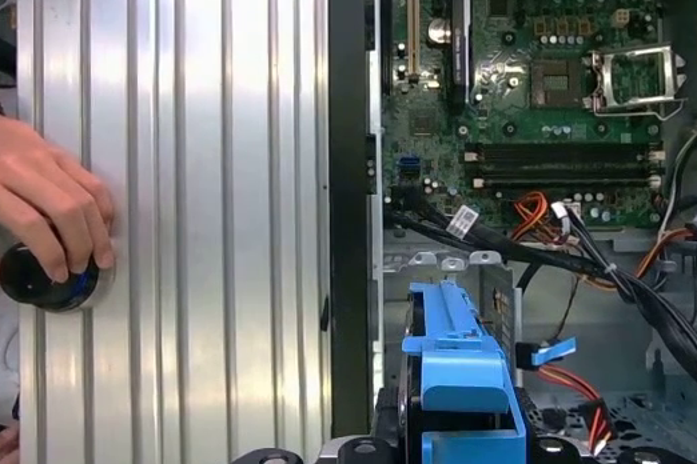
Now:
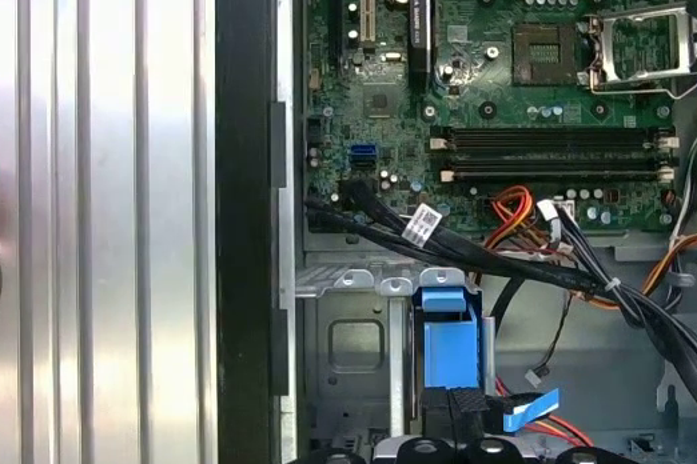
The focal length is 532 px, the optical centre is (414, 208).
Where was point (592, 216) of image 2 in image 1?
[594, 215]
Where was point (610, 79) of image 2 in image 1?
[610, 104]
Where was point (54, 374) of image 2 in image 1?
[156, 343]
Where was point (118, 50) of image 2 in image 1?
[207, 79]
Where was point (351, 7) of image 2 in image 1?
[400, 46]
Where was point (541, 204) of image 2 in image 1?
[554, 206]
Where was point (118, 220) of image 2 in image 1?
[208, 218]
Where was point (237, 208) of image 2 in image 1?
[344, 209]
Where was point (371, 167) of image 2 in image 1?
[416, 175]
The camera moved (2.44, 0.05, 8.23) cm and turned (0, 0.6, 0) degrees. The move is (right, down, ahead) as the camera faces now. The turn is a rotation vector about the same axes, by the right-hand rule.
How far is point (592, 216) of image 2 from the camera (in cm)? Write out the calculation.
Same point in image 1: (594, 215)
Lens distortion: small
With the camera's turn undone = (594, 215) rotated by (0, -0.6, 0) degrees = (588, 215)
Disparity in x = 588 - 592 = -4 px, too small to triangulate
Depth: about 34.5 cm
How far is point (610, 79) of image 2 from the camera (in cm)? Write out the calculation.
Same point in image 1: (610, 104)
Lens distortion: small
With the camera's turn undone = (610, 104) rotated by (0, -0.6, 0) degrees = (604, 104)
Disparity in y = 104 - 79 = 25 px
Pixels from centre = 104 - 208 = -104 px
Depth = (focal length * move down - pixels from centre * move ahead) / disparity = (532 * 0.05 - (-104) * 8.23) / 25 = (26.6 - (-855.92)) / 25 = 882.52 / 25 = 35.3 cm
